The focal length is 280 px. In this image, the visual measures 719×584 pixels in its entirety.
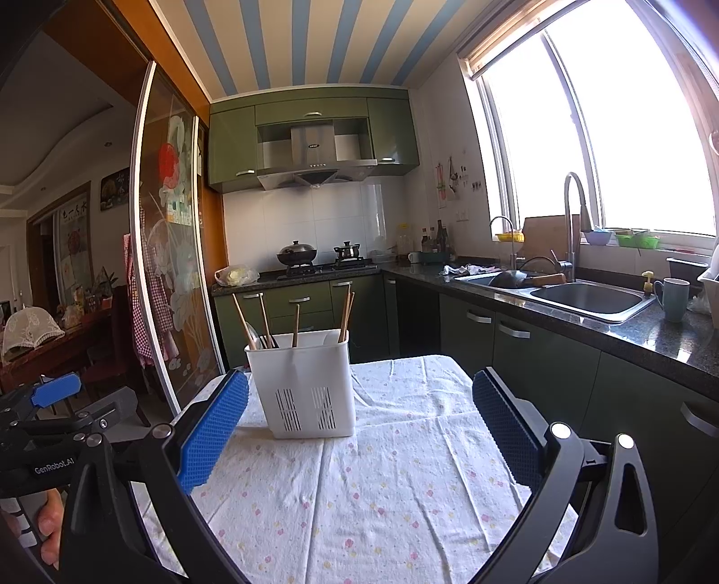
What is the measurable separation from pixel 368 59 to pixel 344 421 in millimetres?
2310

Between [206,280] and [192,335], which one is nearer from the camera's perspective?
[192,335]

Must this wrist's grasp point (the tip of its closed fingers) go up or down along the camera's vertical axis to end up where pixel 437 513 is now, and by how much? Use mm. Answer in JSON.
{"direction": "down", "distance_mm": 202}

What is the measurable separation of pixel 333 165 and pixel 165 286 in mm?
1487

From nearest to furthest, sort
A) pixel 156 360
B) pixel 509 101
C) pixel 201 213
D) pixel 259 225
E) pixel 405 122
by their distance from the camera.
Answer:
pixel 156 360 → pixel 509 101 → pixel 201 213 → pixel 405 122 → pixel 259 225

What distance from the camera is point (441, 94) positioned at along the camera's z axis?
1668 millimetres

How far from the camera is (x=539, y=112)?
1024 millimetres

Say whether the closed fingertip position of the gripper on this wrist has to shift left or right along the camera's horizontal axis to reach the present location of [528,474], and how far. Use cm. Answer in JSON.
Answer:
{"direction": "right", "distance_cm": 4.9}

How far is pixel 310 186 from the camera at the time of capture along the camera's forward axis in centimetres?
241.9

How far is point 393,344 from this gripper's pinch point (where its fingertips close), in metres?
1.975

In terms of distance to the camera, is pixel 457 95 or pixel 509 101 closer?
pixel 509 101

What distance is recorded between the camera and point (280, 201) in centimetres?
239.0

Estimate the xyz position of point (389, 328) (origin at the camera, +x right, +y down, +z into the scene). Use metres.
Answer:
(0.248, 0.243, 2.121)

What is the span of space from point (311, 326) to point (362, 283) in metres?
0.506

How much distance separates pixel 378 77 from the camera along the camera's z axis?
5.984 feet

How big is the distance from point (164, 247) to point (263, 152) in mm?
1519

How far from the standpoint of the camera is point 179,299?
54.11 inches

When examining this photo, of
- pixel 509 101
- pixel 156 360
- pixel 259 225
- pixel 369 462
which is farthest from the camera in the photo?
pixel 259 225

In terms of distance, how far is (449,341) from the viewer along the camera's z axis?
116.4 cm

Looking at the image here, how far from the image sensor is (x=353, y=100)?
196.3cm

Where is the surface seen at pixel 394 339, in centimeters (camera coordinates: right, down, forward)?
(27.6, 31.4, 200.8)

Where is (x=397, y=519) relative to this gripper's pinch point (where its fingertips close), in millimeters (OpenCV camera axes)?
(43, 207, 98)

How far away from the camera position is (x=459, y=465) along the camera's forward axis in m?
0.296

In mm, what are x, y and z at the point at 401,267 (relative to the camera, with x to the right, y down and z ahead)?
(328, -219, 2030)

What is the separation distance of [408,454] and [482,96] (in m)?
2.067

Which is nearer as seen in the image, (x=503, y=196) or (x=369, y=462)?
(x=369, y=462)

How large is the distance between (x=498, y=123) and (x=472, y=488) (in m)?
1.940
